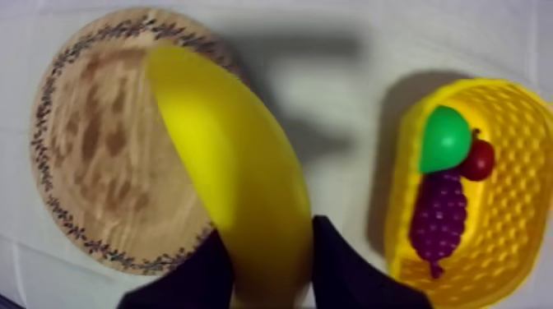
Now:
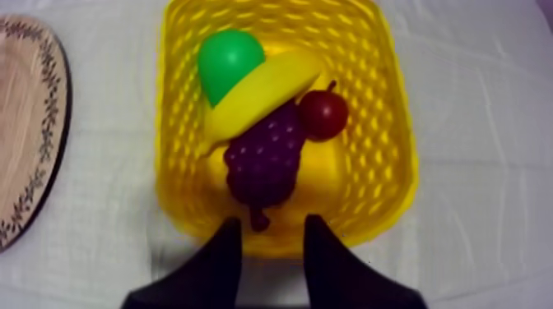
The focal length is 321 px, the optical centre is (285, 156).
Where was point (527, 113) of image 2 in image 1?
out of view
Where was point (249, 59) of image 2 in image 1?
[455, 150]
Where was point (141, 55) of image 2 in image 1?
[337, 92]
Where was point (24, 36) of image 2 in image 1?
[184, 44]
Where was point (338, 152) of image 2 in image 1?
[482, 207]
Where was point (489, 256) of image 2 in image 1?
[545, 286]
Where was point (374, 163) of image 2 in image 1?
[507, 234]
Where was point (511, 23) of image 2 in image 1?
out of view
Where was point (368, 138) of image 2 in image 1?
[509, 214]
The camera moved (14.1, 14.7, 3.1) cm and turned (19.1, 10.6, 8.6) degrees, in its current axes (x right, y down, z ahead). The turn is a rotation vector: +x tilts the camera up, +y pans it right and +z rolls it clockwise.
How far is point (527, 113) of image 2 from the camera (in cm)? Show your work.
Match in image 1: out of view, so can't triangulate
Estimated depth ≈ 38.8 cm
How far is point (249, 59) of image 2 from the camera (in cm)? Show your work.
Match in image 1: (455, 150)
Lens distortion: too large to triangulate
Estimated depth ≈ 25.4 cm
